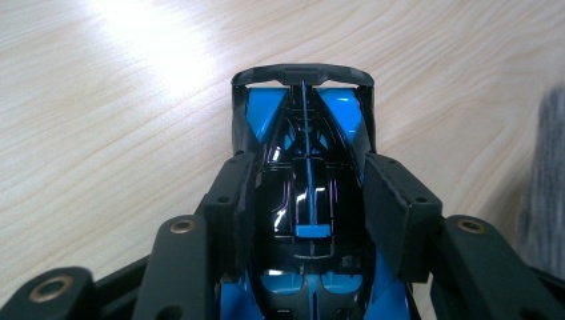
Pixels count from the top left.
Taking depth into account, the toy car at pixel column 303, row 166 and point column 44, row 127 are 15.6 cm apart.
Taking depth into account, point column 488, row 224 and point column 148, row 231 are 12.4 cm apart.
Taking depth into account, point column 343, row 279 and point column 277, row 90 are 8.2 cm apart.
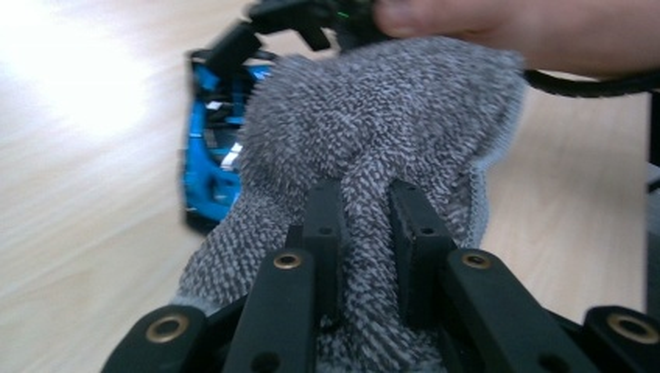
Taking depth into account, point column 151, row 233 and point column 179, row 264 are 2.6 cm apart.
Taking depth into account, point column 366, row 187 and point column 203, row 120 are 15.3 cm apart.
Taking depth into account, point column 425, row 275 and point column 137, row 48 are 32.0 cm apart.
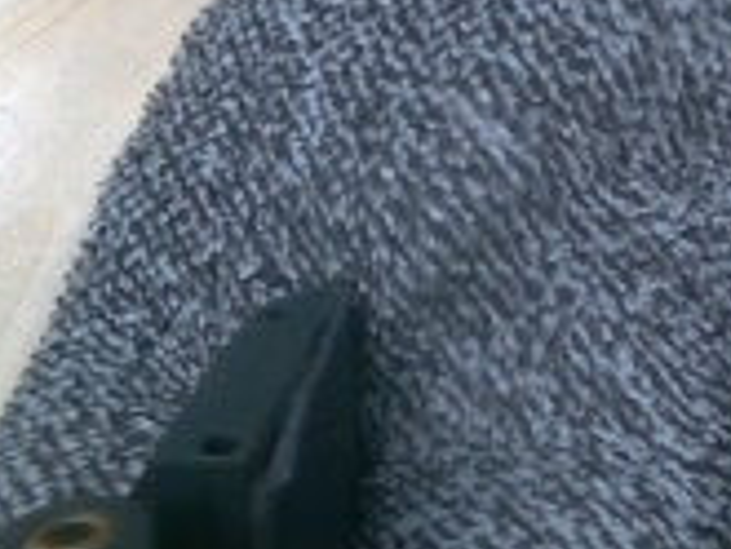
Taking depth into account, the bunched grey towel at pixel column 666, row 148 and point column 485, row 436 are 3.8 cm apart.
Taking depth into account, point column 547, row 174 and point column 516, row 542 are 3.9 cm apart.
Taking depth into account, point column 560, row 81 and point column 232, row 161 are 3.7 cm apart.
